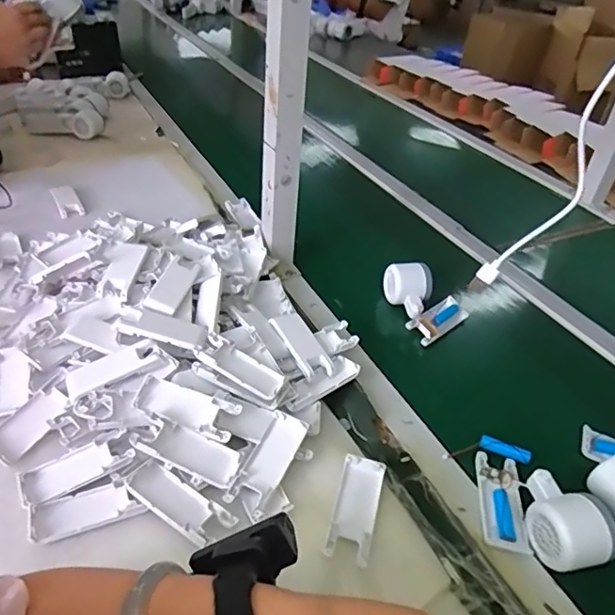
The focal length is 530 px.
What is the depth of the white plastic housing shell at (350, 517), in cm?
48.6
